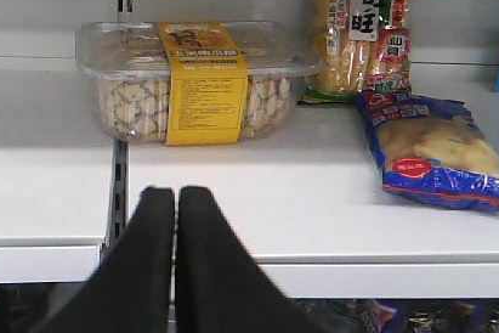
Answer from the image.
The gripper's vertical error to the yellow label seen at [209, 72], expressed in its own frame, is 0.120 meters down.
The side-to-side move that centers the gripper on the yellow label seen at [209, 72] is 0.034 meters to the right.
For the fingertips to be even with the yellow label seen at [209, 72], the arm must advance 0.411 meters.
